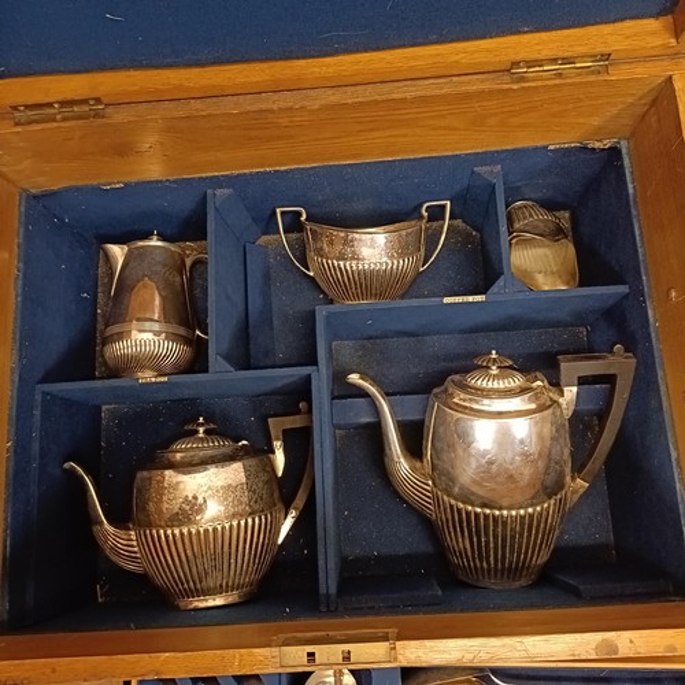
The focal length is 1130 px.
From the camera, how far is the spot at pixel [199, 118]? Reply in plain English.
Depth: 43.0 inches.
Compute the depth of the metal latch @ [336, 648] in camera coordinates. Reply in plain English.
The camera is 37.4 inches from the metal latch @ [336, 648].
Where along the depth axis is the teapot handle @ [615, 408], counting from the camera? Reply in plain English.
Its depth is about 44.9 inches.
